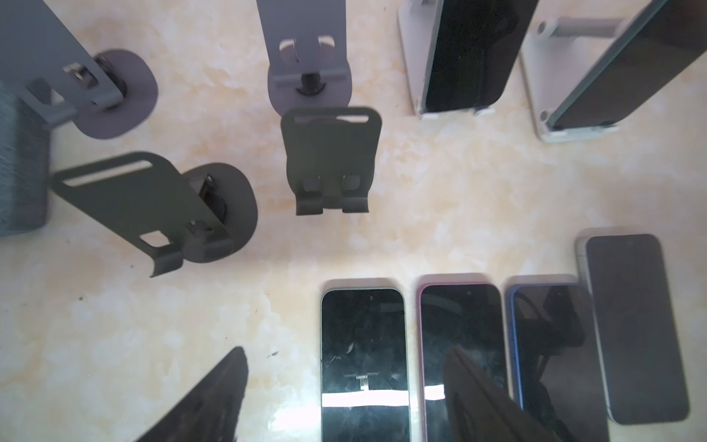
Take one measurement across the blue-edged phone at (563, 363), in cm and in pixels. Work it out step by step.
True span ≈ 7.6 cm
Endpoints: (511, 368), (599, 360)
Span in pixels = sqrt((599 - 511)^2 + (368 - 360)^2) = 88 px
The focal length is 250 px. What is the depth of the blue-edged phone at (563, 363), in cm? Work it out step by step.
Distance = focal length * true span / span in pixels = 250 * 7.6 / 88 = 21.6 cm
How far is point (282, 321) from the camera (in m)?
0.214
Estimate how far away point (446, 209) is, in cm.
23.2
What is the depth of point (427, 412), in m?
0.203
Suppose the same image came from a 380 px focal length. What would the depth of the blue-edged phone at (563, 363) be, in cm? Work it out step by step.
Distance = focal length * true span / span in pixels = 380 * 7.6 / 88 = 32.8 cm
